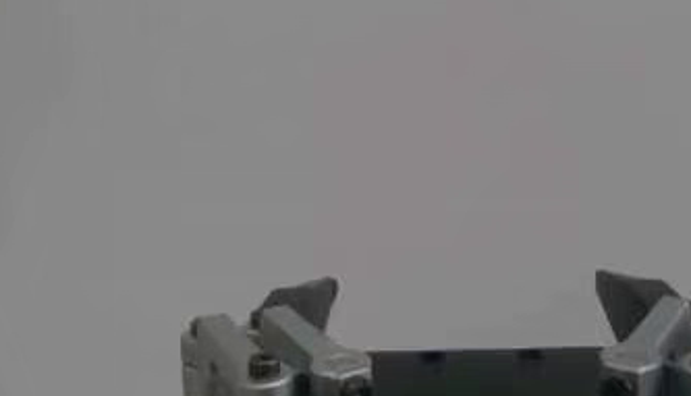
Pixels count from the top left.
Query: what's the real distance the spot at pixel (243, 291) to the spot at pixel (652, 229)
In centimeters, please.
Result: 26.3
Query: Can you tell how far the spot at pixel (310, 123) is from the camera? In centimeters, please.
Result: 45.7
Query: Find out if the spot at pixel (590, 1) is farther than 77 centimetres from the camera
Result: nope
